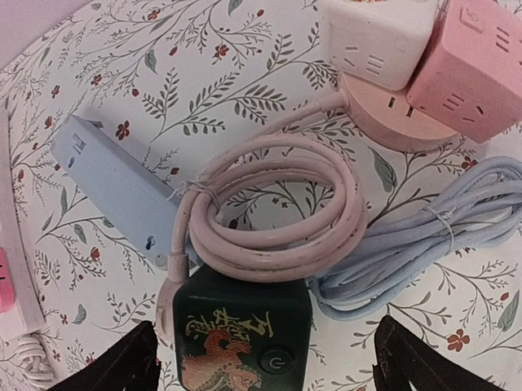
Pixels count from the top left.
If the photo were cut along a vertical line running between the light blue power strip and the dark green socket cube at [241, 331], which piece would hold the dark green socket cube at [241, 331], the left or right one? -> right
Suppose the light blue power strip was accidentally set down in the dark green socket cube at [241, 331]'s spot. To return it, should it go right or left in this view? -> left
Flicking between left and right images of a stereo camera here, which would appear to jump less: the dark green socket cube at [241, 331] or the light blue power strip? -> the light blue power strip
